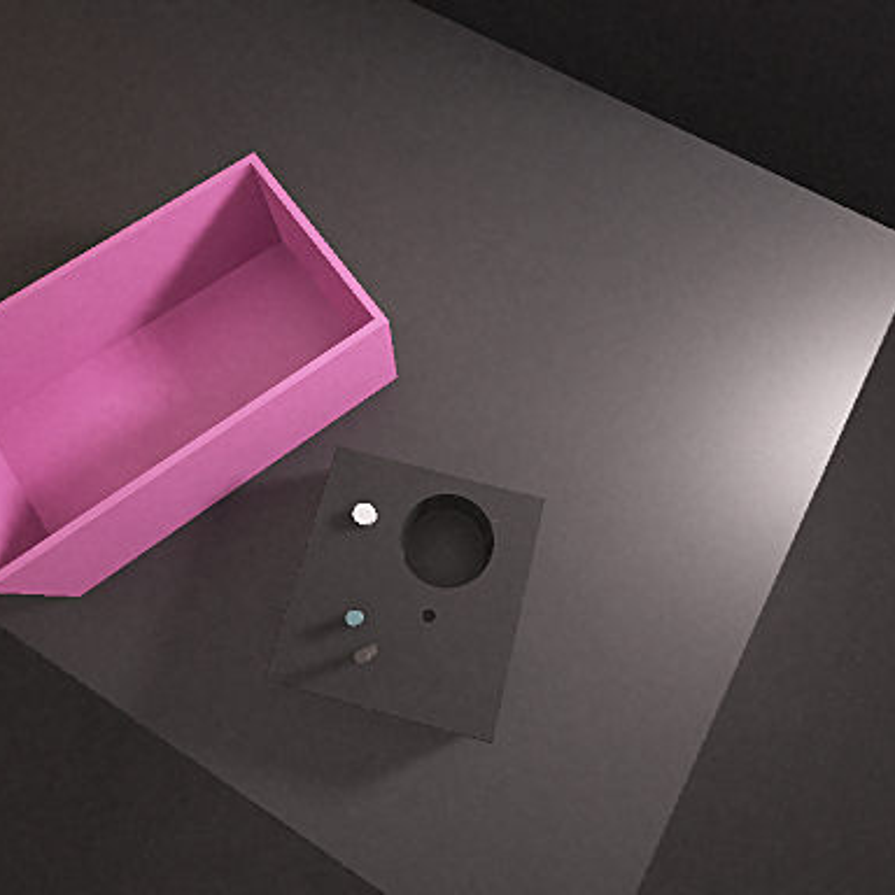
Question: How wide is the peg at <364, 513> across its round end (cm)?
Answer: 1.2

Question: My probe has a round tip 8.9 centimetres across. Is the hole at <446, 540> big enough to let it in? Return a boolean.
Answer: False

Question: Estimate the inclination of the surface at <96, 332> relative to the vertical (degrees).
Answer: 0

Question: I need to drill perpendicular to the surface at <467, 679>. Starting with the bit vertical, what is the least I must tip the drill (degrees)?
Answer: 0

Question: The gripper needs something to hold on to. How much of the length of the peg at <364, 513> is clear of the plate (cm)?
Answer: 0.9

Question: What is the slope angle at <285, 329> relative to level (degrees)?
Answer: 0

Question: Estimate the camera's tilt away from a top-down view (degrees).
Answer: 15

